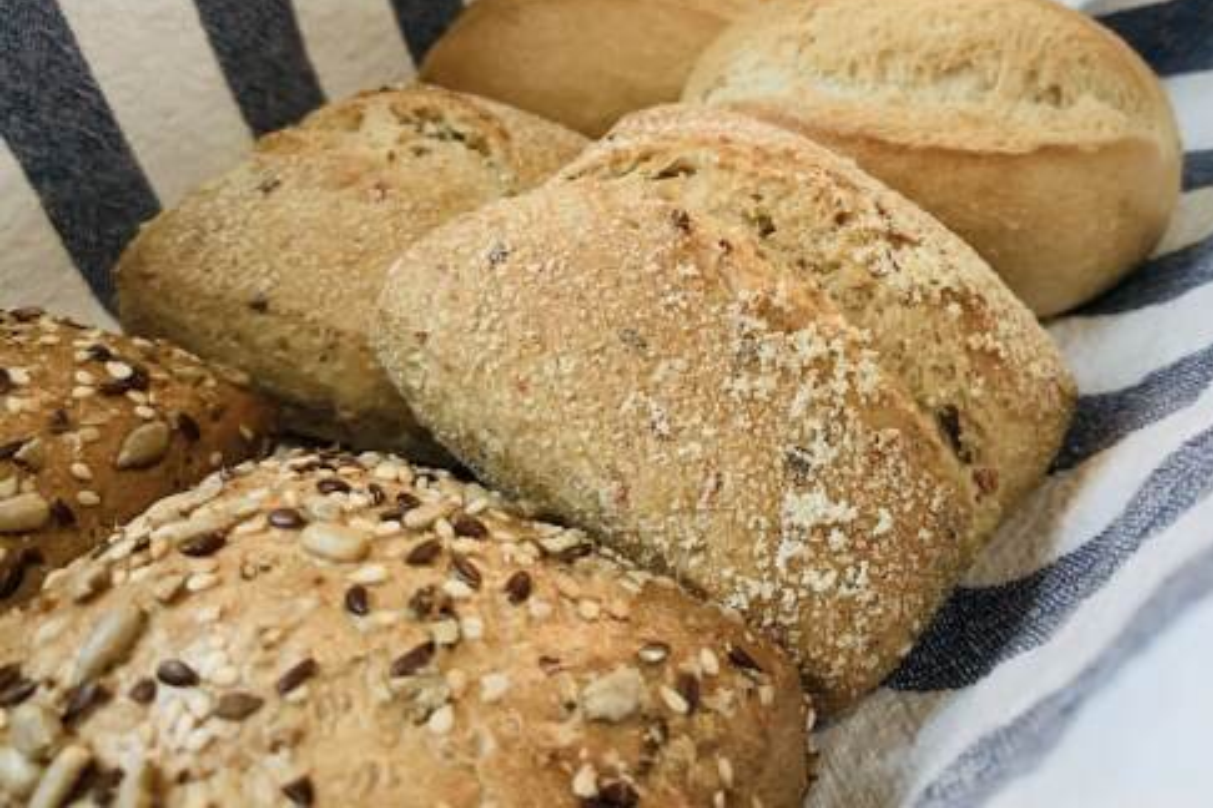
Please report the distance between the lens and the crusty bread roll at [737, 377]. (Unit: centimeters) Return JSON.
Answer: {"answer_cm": 32.8}
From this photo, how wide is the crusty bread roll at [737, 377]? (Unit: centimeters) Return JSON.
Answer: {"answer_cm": 6.5}
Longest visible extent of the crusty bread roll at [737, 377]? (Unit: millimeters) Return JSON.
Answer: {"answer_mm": 95}
